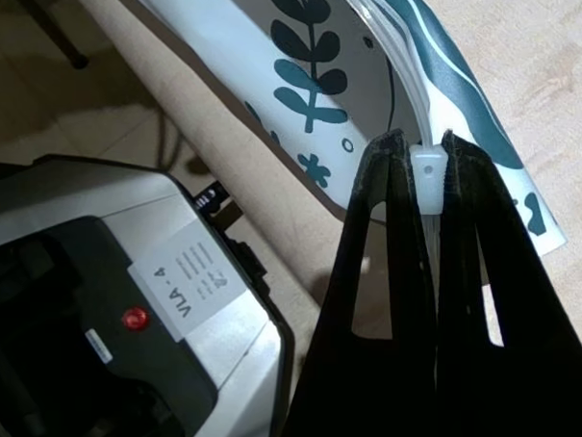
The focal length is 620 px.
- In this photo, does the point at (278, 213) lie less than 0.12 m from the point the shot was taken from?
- No
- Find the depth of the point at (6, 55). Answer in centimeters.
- 110.7 cm
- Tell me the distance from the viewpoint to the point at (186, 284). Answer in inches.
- 29.6 in
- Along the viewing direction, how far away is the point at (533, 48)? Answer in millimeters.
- 214 mm
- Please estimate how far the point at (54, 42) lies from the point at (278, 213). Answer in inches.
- 36.0 in
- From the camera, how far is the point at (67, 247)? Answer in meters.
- 0.776 m
